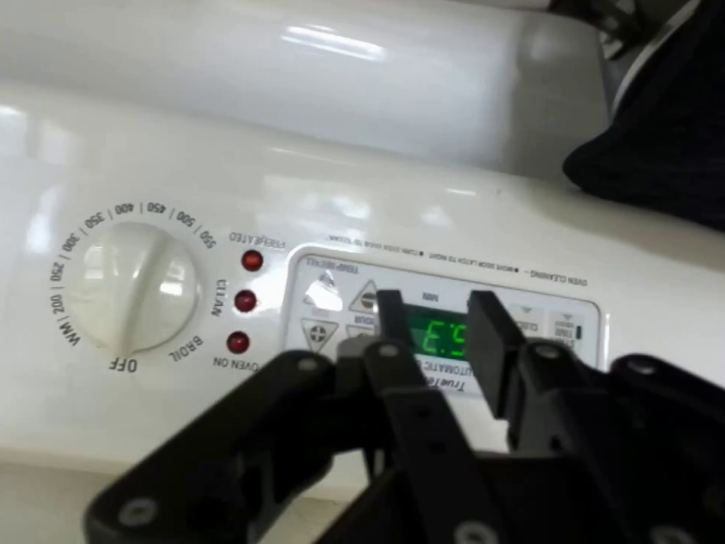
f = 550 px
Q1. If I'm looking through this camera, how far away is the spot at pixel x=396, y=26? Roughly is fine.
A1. approx. 35 cm

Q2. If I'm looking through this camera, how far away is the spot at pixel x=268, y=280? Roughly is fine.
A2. approx. 24 cm

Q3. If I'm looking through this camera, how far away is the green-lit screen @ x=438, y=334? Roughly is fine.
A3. approx. 25 cm

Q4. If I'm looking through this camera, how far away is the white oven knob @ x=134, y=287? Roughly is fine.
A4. approx. 21 cm

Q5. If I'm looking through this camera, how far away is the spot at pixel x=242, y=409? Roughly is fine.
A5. approx. 10 cm

